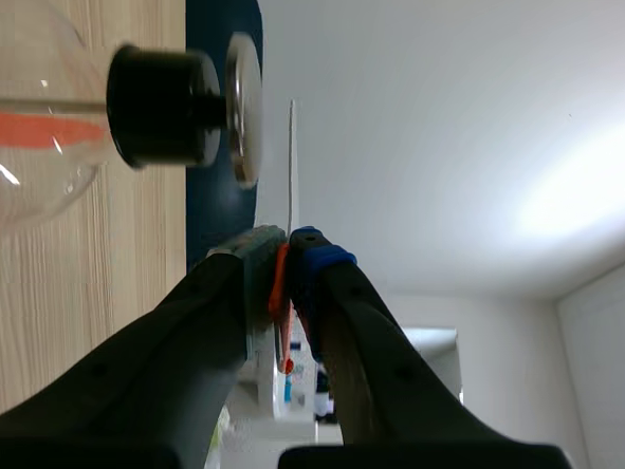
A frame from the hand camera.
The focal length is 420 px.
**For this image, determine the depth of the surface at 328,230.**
Around 190.6 cm.

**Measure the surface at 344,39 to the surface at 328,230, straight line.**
Around 98.9 cm.

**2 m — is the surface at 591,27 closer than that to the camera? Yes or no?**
Yes.

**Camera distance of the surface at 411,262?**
Around 218.2 cm.

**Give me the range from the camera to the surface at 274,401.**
Around 212.6 cm.

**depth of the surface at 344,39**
Around 104.3 cm.

